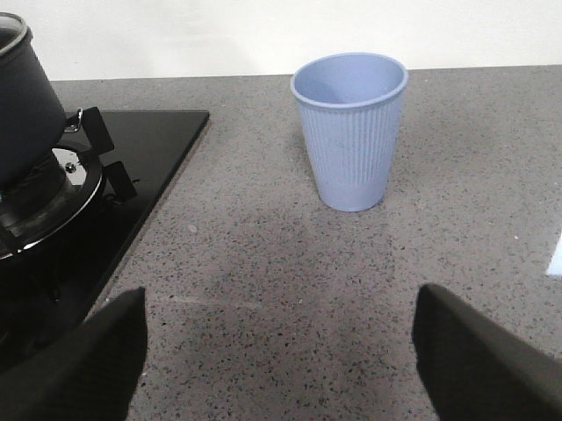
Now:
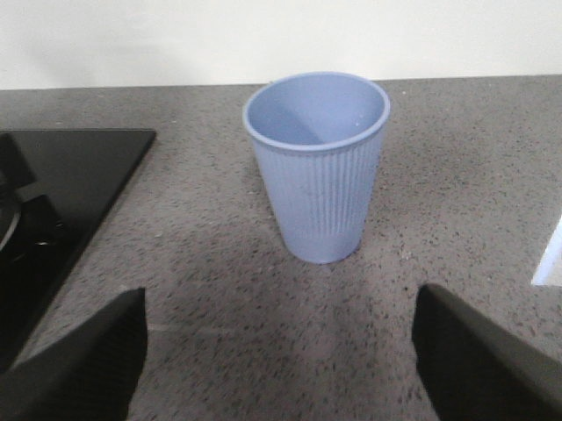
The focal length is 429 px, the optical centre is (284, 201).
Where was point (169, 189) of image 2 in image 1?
[222, 157]
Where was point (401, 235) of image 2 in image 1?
[418, 191]
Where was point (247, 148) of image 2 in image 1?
[287, 126]
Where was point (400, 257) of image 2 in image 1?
[417, 207]
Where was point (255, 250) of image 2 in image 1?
[296, 202]
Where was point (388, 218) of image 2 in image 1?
[408, 179]
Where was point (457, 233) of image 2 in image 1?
[465, 190]
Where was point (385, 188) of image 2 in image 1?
[406, 156]
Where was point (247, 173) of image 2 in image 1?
[287, 145]
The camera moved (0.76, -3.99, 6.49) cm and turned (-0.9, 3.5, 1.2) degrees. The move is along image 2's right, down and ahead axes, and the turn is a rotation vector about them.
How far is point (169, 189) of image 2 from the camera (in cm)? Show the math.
Match in image 1: (222, 157)
Lens distortion: small
Corrected for the turn = (222, 157) rotated by (0.9, -3.5, -1.2) degrees = (194, 151)
Disparity in y = 151 - 189 = -38 px
Pixels from centre = 151 - 201 = -50 px
Depth = (focal length · move down - pixels from centre · move ahead) / disparity = (429 · (-3.99) - (-50) · 6.49) / (-38) = (-1711.71 - (-324.5)) / (-38) = -1387.21 / (-38) = 36.5 cm
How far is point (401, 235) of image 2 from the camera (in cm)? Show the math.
Match in image 1: (418, 191)
Lens distortion: small
Corrected for the turn = (418, 191) rotated by (0.9, -3.5, -1.2) degrees = (390, 182)
Disparity in y = 182 - 235 = -53 px
Pixels from centre = 182 - 201 = -19 px
Depth = (focal length · move down - pixels from centre · move ahead) / disparity = (429 · (-3.99) - (-19) · 6.49) / (-53) = (-1711.71 - (-123.31)) / (-53) = -1588.4 / (-53) = 30.0 cm
